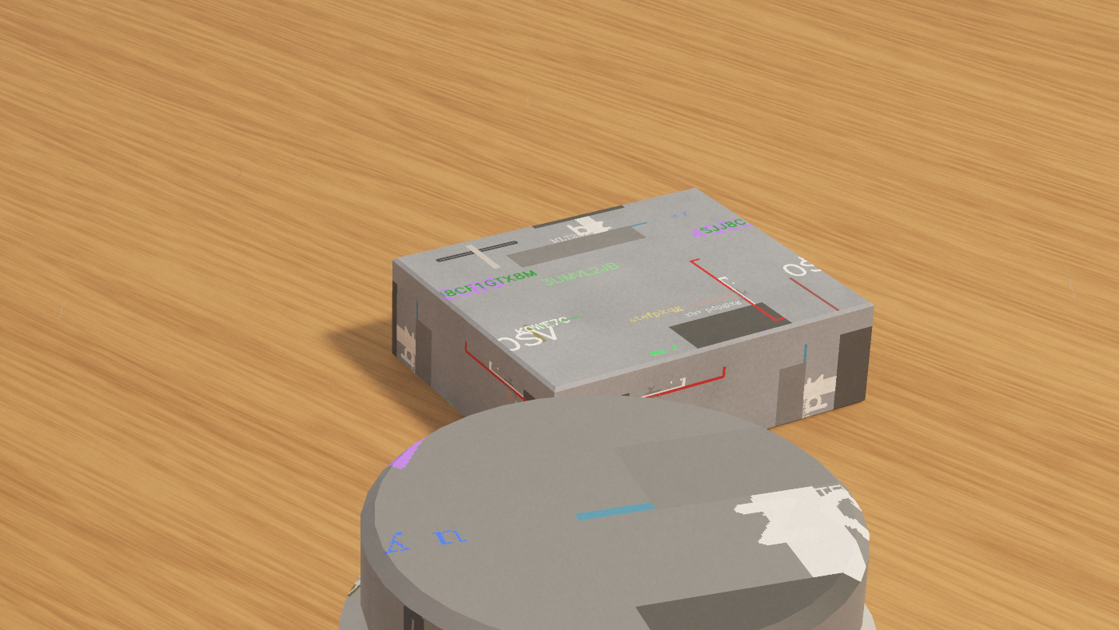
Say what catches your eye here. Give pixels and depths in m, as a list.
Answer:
- box [634,315]: 0.616 m

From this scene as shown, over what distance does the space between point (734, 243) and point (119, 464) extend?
15.9cm

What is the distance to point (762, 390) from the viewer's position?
24.32 inches

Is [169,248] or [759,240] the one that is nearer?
[759,240]

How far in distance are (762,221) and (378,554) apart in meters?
0.379

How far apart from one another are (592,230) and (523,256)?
23 mm

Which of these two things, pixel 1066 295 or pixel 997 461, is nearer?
pixel 997 461

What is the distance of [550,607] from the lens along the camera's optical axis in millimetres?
350

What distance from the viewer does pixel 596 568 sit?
0.358 metres

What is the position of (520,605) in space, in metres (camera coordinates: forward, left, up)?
(0.350, 0.005, -0.038)

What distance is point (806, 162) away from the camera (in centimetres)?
76.3

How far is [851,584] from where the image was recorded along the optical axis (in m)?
0.360

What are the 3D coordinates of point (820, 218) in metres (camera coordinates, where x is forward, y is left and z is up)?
(0.730, -0.072, 0.026)

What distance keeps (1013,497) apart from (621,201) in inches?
6.90

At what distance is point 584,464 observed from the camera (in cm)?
38.3

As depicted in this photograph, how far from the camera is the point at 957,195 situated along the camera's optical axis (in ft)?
2.449

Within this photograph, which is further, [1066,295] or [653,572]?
[1066,295]

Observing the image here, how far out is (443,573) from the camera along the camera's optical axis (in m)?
0.356
